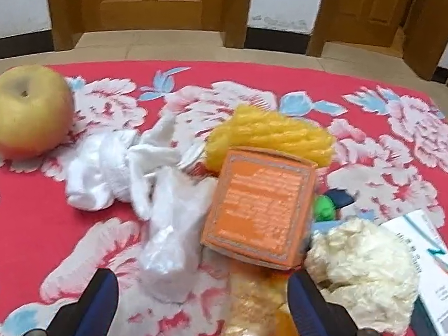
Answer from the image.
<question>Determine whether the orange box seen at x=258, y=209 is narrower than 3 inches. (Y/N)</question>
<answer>Y</answer>
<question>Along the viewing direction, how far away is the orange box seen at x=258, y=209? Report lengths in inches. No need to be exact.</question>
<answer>5</answer>
